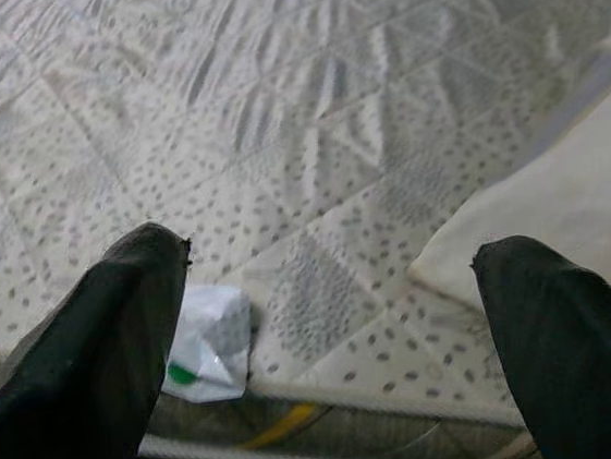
> Is the spot at pixel (447, 176) nearer the camera than the spot at pixel (419, 64), or is it the reverse?
the spot at pixel (447, 176)
> Can you see whether the spot at pixel (378, 219) or the spot at pixel (404, 48) is farther from the camera?
the spot at pixel (404, 48)
> Estimate the camera's range to the spot at pixel (358, 25). A rough figure will do.
approx. 58 centimetres
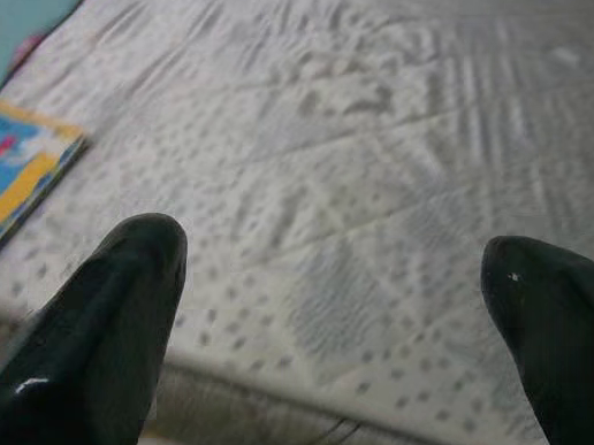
> Is the spot at pixel (71, 259) nearer the camera than the spot at pixel (174, 263), or is it the reverse?
the spot at pixel (174, 263)
> Can you see whether the spot at pixel (145, 219) or the spot at pixel (458, 262) is farther from the camera?
the spot at pixel (458, 262)
> Estimate the camera's range to the spot at pixel (572, 275). A rough figure will do.
approx. 7 centimetres
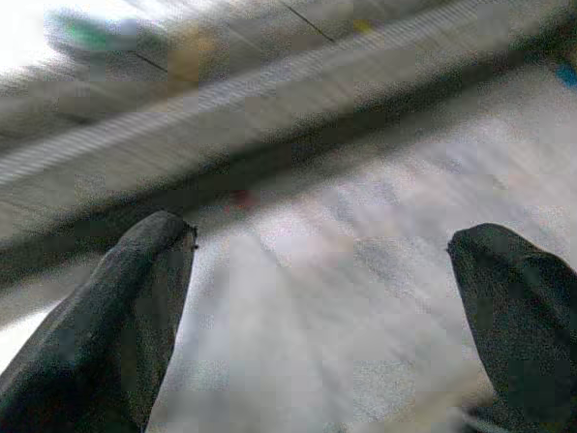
> Is the spot at pixel (276, 91) nearer the camera than the spot at pixel (278, 211), or is it the reverse?
the spot at pixel (276, 91)
> Can you see whether the spot at pixel (222, 300) or the spot at pixel (379, 19) is farther from the camera?
the spot at pixel (222, 300)
> Estimate the camera's range to the spot at pixel (200, 140). A rough figure will do.
approx. 48 centimetres
